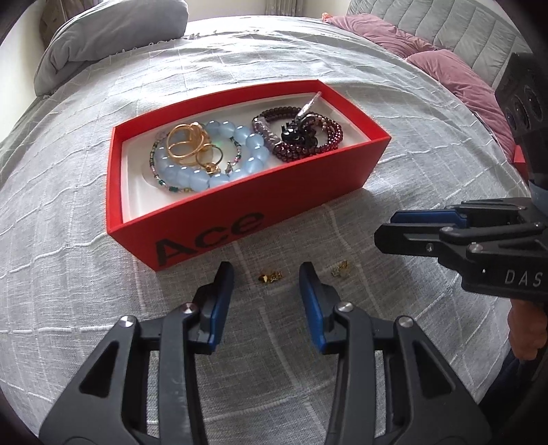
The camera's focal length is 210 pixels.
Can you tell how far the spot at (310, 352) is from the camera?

About 0.103 m.

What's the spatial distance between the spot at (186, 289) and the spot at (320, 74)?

About 0.357 m.

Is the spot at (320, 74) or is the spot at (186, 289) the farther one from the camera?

The spot at (320, 74).

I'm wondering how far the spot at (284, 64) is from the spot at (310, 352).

About 0.396 m.

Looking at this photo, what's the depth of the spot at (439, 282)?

About 0.123 m.

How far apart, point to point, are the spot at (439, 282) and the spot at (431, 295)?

About 0.017 m.

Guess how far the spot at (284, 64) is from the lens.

About 0.298 m.

